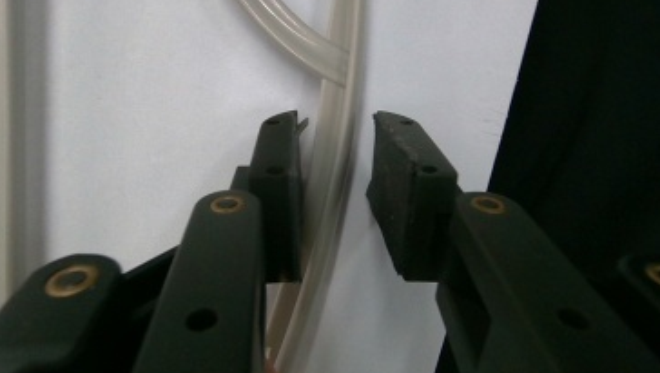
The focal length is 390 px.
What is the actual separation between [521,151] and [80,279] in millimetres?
121

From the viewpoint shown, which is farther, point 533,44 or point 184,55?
point 533,44

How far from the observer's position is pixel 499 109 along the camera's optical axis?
0.119 meters

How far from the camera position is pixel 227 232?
6.7cm

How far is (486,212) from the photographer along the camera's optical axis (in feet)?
0.239

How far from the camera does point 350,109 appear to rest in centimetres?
10.7

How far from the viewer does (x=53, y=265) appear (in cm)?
6.1

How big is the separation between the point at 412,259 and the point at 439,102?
0.055m

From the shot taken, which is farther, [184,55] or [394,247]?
[184,55]

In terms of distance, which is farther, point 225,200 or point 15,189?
point 15,189

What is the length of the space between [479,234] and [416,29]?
0.074 meters

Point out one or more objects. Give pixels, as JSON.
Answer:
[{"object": "hanger", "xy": [329, 174]}]

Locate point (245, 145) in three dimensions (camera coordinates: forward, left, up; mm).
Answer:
(108, 23, 11)

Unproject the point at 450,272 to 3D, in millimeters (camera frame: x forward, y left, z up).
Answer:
(75, -23, -16)

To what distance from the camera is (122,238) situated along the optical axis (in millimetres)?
99

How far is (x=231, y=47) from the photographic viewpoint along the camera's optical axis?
0.111 meters

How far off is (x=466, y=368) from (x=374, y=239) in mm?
49

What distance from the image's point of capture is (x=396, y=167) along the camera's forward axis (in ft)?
0.283
